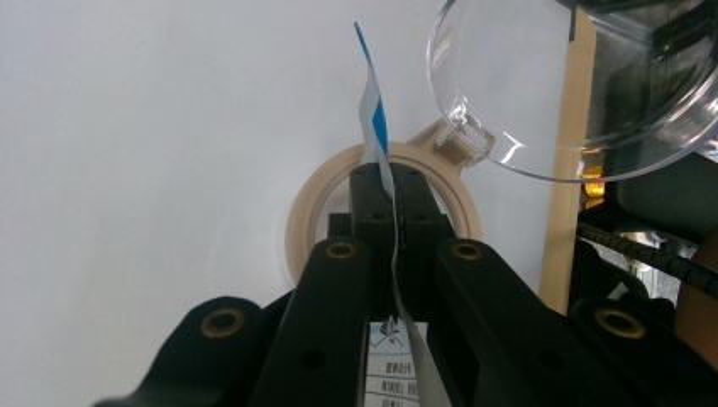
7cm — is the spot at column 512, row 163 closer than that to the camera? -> No
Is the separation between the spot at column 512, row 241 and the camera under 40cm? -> Yes
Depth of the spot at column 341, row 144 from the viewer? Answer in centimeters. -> 24.2cm
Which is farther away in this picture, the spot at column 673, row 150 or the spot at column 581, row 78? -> The spot at column 581, row 78
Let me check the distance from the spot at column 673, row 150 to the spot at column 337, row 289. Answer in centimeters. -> 10.4cm
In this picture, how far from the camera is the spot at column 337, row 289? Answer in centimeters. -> 6.7cm
